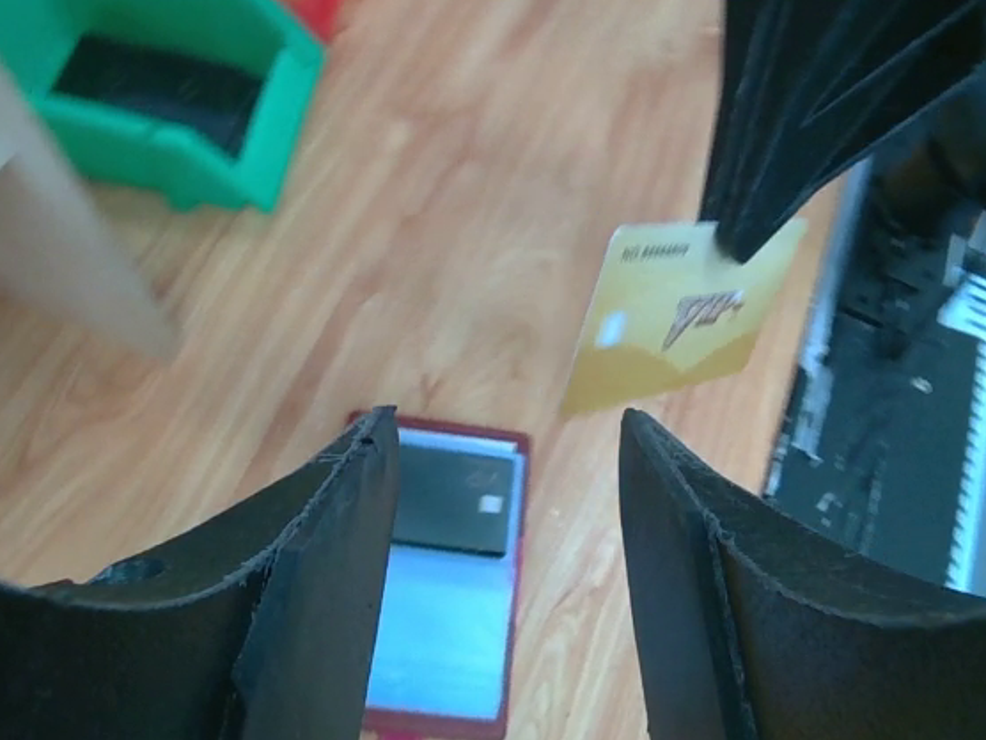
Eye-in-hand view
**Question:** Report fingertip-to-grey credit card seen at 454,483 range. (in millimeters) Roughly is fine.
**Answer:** 274mm

